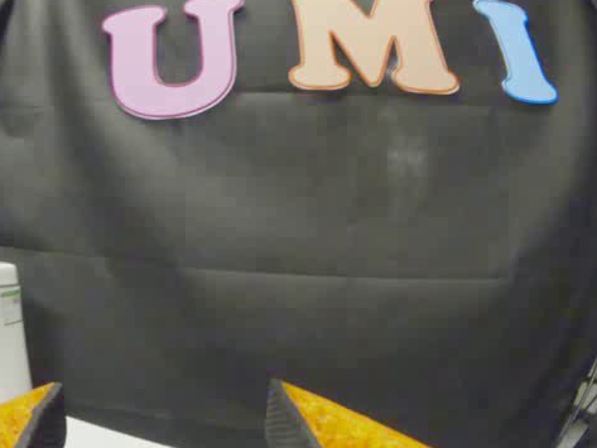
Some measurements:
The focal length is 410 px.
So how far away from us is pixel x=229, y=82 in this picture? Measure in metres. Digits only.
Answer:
0.689
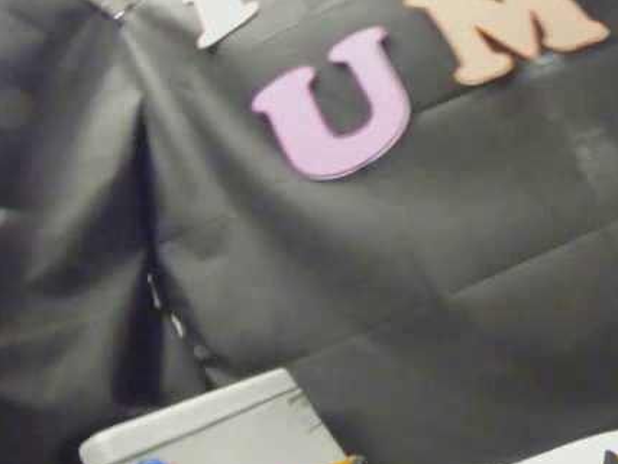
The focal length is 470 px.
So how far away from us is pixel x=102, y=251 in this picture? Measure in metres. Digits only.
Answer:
0.835
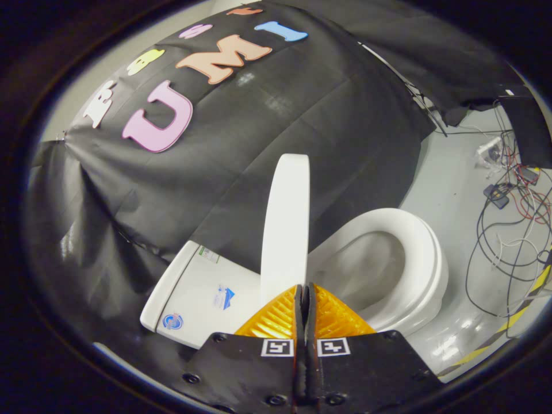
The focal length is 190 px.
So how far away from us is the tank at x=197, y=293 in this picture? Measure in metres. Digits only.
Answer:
0.345
